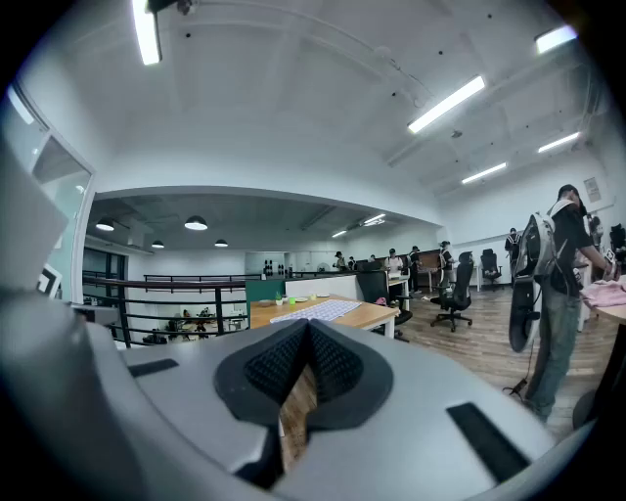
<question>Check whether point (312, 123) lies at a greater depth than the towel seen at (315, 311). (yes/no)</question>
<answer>yes</answer>
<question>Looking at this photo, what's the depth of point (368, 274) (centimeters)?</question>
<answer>~215.0 cm</answer>
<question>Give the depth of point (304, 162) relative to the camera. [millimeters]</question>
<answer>~2252 mm</answer>
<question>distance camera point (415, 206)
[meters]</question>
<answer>~3.456 m</answer>
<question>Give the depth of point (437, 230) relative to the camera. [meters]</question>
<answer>~4.313 m</answer>
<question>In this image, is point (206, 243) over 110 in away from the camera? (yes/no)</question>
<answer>yes</answer>
